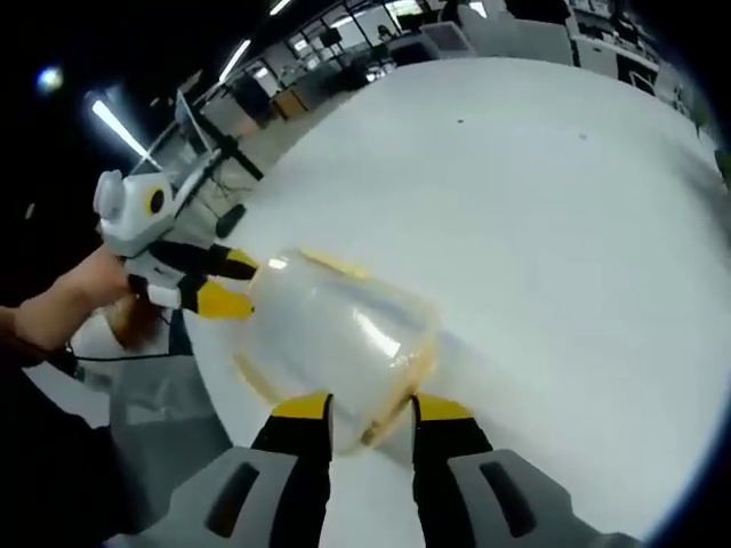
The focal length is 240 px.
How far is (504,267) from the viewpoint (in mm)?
191

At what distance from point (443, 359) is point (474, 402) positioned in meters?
0.044

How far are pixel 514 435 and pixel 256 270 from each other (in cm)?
27.4

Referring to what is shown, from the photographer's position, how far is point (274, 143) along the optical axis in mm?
3347

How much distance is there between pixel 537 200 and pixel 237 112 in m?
5.488

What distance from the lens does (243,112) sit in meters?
3.552

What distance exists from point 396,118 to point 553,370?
509mm

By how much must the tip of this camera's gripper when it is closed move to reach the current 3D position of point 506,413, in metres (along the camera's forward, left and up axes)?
(0.009, -0.089, -0.042)

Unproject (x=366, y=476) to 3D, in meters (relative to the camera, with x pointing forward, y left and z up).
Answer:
(0.155, 0.003, -0.164)

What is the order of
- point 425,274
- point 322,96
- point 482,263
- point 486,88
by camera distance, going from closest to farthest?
point 482,263 → point 425,274 → point 486,88 → point 322,96

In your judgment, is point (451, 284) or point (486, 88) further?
point (486, 88)

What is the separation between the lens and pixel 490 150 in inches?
10.45

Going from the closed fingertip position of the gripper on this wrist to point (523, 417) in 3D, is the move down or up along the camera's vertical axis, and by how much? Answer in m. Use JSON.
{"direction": "down", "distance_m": 0.044}

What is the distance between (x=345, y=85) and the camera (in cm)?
336.6

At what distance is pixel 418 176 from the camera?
0.298 m

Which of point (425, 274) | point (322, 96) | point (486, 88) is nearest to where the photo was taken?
point (425, 274)

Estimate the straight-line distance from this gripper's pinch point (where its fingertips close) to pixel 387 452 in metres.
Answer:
0.089

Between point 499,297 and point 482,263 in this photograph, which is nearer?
point 499,297

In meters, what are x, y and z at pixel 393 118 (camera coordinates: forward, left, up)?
(0.432, -0.052, 0.348)

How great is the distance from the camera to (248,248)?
41.5 cm

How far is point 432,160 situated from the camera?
0.997 ft

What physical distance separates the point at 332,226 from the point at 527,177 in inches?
10.21

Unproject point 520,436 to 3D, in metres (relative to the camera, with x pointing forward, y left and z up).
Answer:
(0.123, -0.109, -0.113)

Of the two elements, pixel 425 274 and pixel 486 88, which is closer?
pixel 425 274

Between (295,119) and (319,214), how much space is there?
185.06 inches

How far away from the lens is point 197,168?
1.937 feet

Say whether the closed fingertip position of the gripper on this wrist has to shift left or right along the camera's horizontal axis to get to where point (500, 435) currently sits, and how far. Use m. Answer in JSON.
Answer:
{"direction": "right", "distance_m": 0.084}
